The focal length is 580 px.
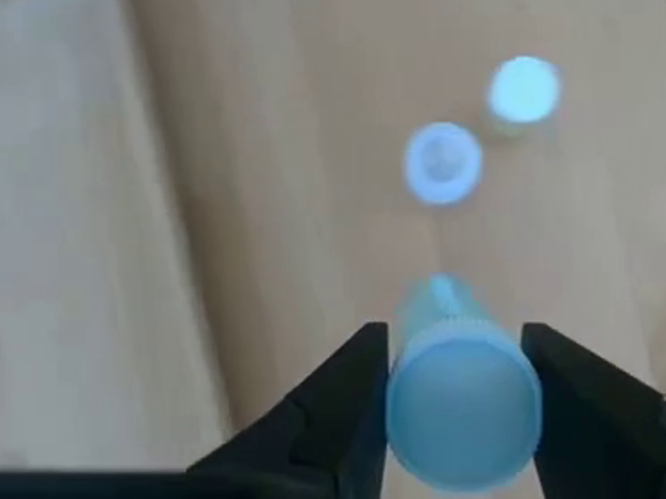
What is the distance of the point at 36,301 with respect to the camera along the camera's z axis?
28.1cm

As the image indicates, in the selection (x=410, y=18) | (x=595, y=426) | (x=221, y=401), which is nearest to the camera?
(x=595, y=426)

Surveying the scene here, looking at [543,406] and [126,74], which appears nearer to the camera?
[543,406]

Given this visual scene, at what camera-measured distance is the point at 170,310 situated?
271mm

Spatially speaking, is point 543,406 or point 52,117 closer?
point 543,406

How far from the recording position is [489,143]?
0.289 meters

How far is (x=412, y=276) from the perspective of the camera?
0.974ft

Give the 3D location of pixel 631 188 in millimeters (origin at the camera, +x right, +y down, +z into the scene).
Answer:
(152, -31, 278)

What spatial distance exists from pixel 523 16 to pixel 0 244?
0.904ft

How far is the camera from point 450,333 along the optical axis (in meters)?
0.086

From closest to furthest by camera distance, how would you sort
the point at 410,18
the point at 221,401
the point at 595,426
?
the point at 595,426 < the point at 221,401 < the point at 410,18

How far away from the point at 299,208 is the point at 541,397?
23.1 centimetres

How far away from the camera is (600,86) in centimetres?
28.0

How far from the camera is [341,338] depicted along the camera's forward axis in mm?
304

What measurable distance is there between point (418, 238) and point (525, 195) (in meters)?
0.059

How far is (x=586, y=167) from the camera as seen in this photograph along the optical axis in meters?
0.281

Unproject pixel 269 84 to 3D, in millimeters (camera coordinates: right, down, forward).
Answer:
(-32, -86, 308)

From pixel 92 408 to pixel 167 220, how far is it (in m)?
0.093

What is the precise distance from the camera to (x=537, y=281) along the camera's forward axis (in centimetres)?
28.6

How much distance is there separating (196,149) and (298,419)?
26.6 cm

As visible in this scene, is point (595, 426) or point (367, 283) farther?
point (367, 283)

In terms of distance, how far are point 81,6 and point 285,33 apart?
95mm

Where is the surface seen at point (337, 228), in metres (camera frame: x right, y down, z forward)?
(0.003, -0.011, 0.303)
